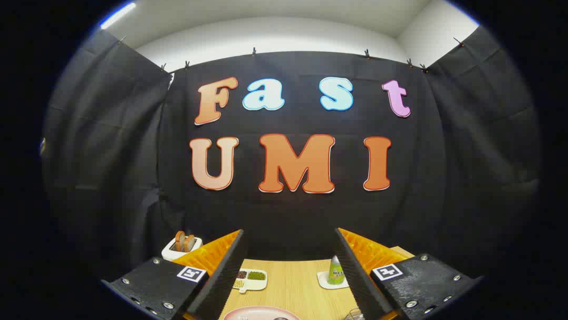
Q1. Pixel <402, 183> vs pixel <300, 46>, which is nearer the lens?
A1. pixel <402, 183>

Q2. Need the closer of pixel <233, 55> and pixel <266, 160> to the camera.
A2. pixel <266, 160>

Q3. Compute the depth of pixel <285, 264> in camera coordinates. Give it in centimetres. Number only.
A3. 61.4

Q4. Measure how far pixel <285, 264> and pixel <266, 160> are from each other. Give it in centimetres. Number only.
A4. 54.9

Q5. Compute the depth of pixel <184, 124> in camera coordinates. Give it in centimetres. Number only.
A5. 86.9

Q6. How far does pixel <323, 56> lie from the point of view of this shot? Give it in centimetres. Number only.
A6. 82.3

